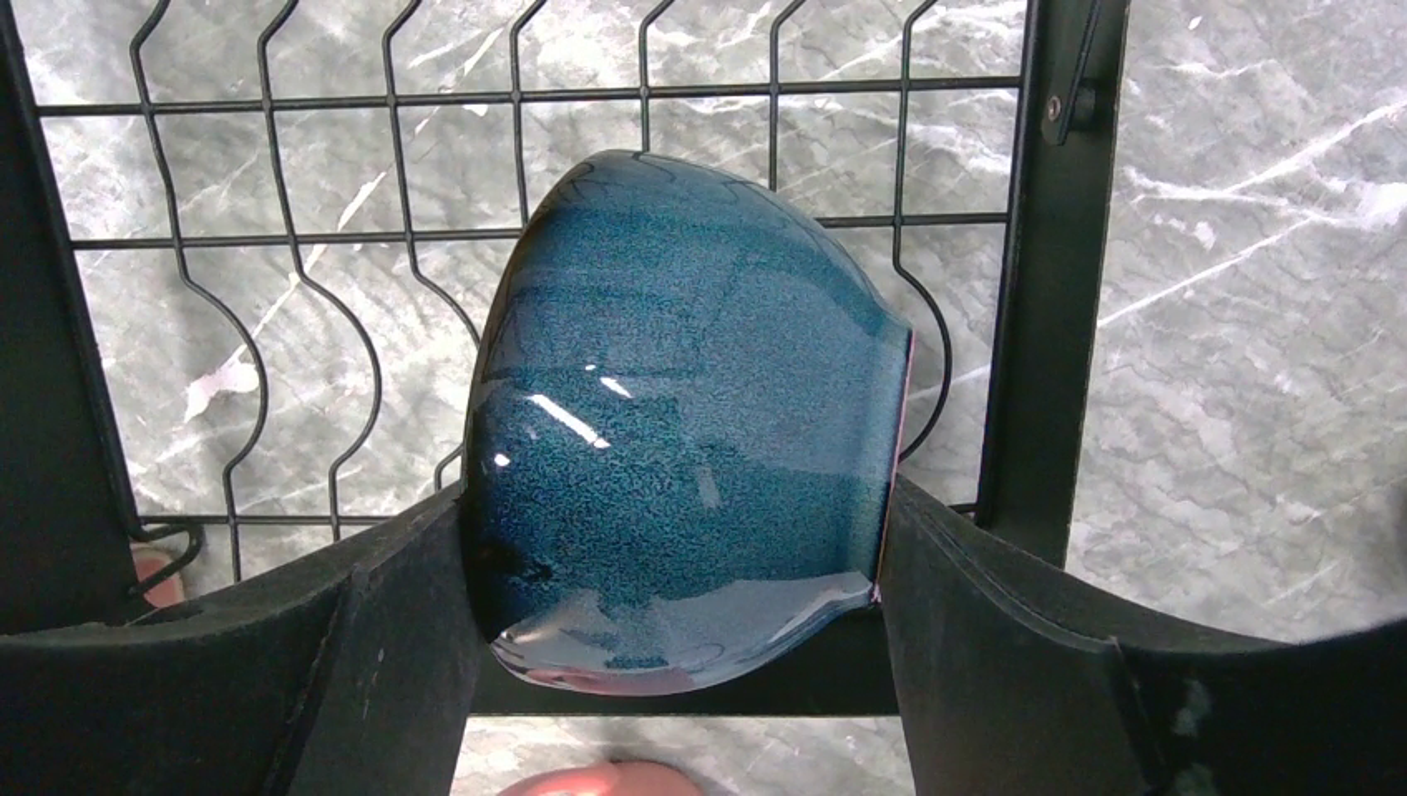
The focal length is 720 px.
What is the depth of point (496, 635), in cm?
11.9
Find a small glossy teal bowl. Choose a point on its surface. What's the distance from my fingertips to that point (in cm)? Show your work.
Where the fingertips would meet: pixel (688, 485), depth ≈ 14.9 cm
Small glossy teal bowl: pixel (689, 417), depth ≈ 11.1 cm
Ahead = object depth − fingertip depth = 11.1 − 14.9 = -3.8 cm
Right of the fingertips ≈ 0.2 cm
Down from the fingertips ≈ -1.5 cm
Straight-line distance = √(ahead² + right² + down²) = √((-3.8)² + 0.2² + (-1.5)²) = 4.1 cm
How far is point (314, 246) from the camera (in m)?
0.234
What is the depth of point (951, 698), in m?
0.095
